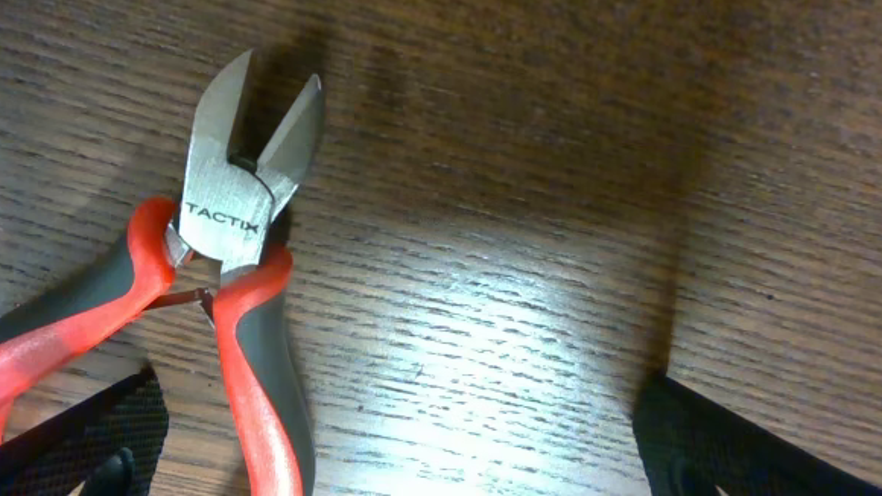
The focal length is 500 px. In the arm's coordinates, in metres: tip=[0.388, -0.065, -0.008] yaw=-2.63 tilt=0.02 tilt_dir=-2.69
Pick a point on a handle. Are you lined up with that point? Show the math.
Handle: at (262, 387)
Going straight down, the gripper lands at: (397, 392)
Offset right in the image ~ -0.023 m
Offset up in the image ~ 0.013 m
Image right, in the arm's axes = (cos(yaw), sin(yaw)) = (cos(-2.63), sin(-2.63)) = (-0.872, -0.490)
Image up, in the arm's axes = (-sin(yaw), cos(yaw)) = (0.490, -0.872)
Move = offset right * image right + offset up * image up = -0.023 * (-0.872, -0.490) + 0.013 * (0.490, -0.872) = (0.026, 0.000) m
New position = tip + move = (0.388, -0.065) + (0.026, 0.000) = (0.414, -0.065) m
Distance to move = sqrt(0.026**2 + 0.000**2) = 0.026 m
Lined up (within 0.02 m)? 0.026 >= 0.02, so no
